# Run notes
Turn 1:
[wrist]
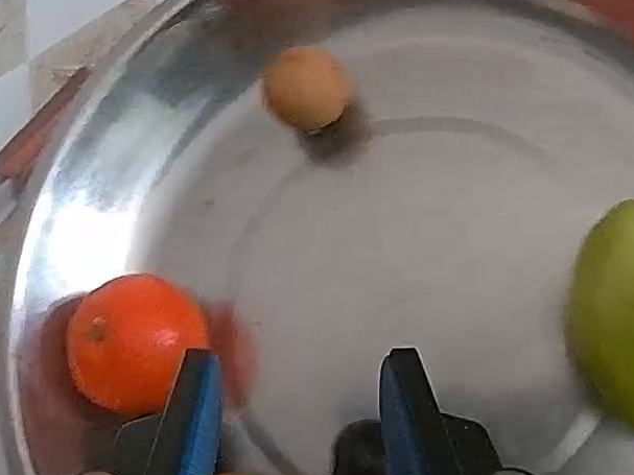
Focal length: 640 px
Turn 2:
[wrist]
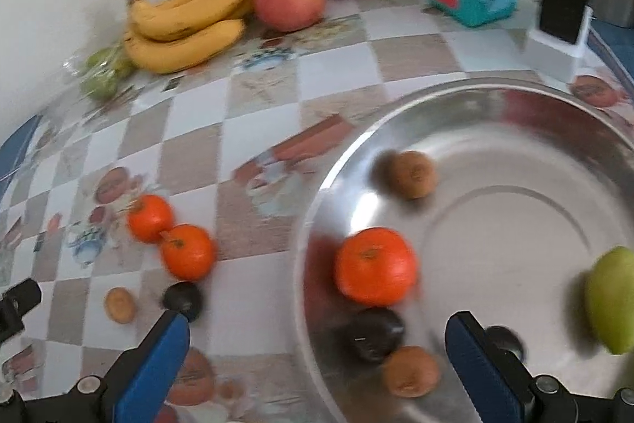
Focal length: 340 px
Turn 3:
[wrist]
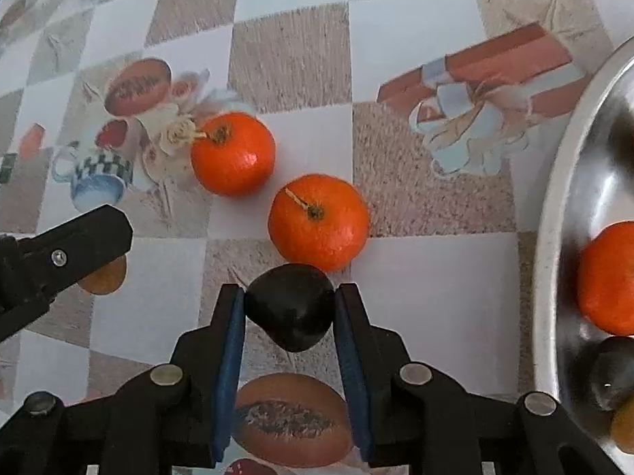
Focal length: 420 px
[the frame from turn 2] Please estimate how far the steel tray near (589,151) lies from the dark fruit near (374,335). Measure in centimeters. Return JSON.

{"value_cm": 17.6}

